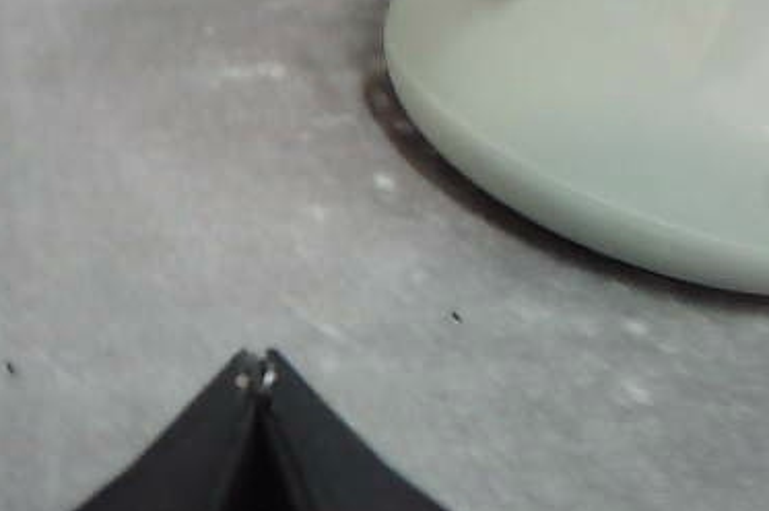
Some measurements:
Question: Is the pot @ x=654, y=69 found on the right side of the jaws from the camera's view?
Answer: Yep

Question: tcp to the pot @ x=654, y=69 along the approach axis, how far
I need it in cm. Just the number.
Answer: 17.2

